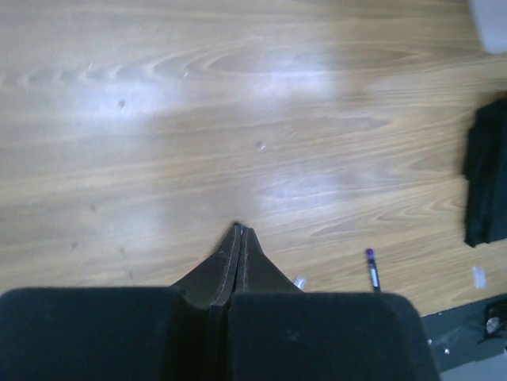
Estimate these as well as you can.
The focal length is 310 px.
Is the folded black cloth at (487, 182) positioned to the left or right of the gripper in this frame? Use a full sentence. To center on the folded black cloth, the arm must translate right.
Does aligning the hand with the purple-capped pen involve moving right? yes
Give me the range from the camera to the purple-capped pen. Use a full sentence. From the viewpoint of this photo, the purple-capped pen is 44.0 cm away.
